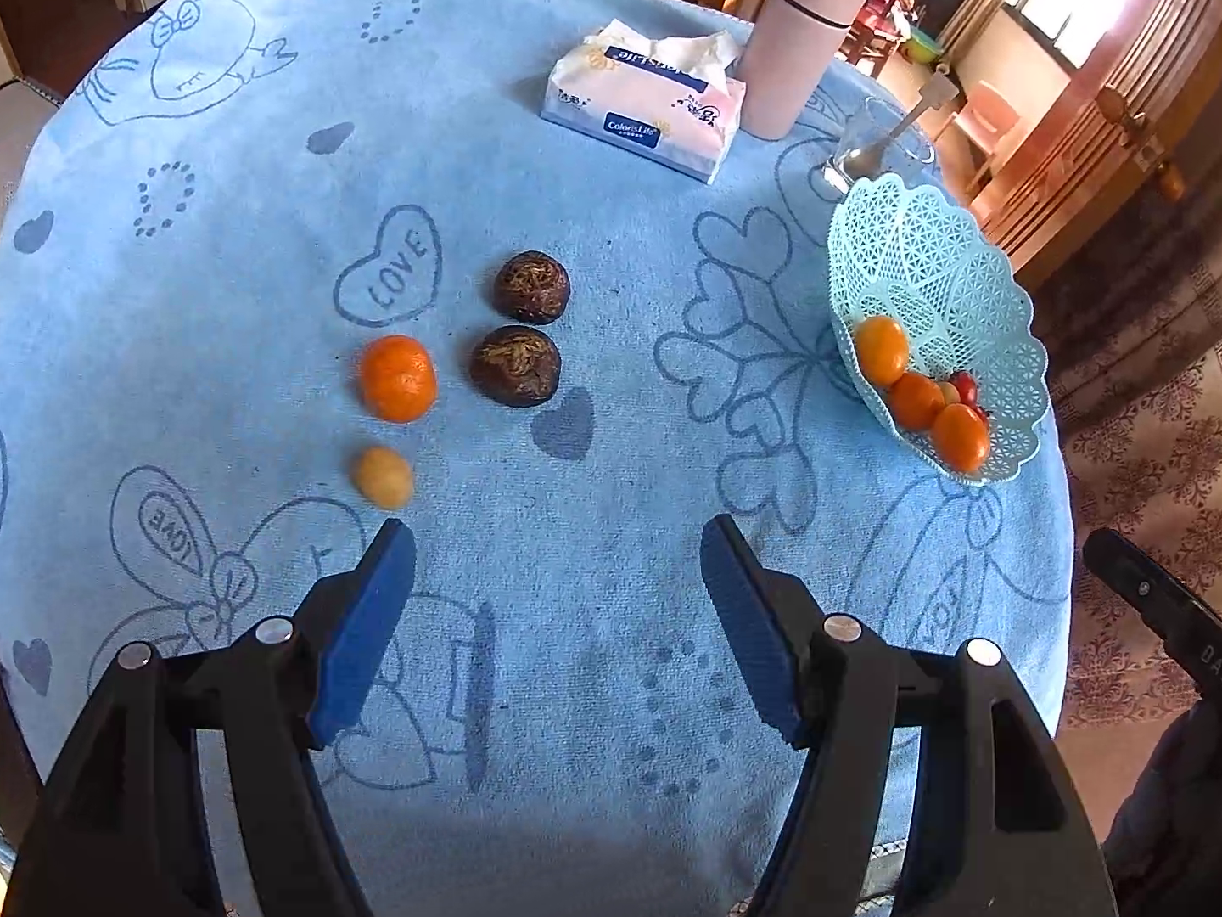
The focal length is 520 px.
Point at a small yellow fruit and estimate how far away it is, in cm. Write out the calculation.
Position in the image: (383, 477)
Edge pixels: (360, 454), (408, 502)
Size in pixels = sqrt((408 - 360)**2 + (502 - 454)**2) = 68 px
Real size ~ 2.9 cm
Depth = focal length * real size / size in pixels = 520 * 2.9 / 68 = 22.2 cm
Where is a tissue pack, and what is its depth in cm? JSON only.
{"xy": [644, 102], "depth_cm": 29.7}
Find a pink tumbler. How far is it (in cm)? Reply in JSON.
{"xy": [801, 42], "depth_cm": 28.1}
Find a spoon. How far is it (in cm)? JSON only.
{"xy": [873, 149], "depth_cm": 32.1}
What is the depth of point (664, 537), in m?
0.238
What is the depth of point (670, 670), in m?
0.212
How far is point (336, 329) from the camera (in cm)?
25.3
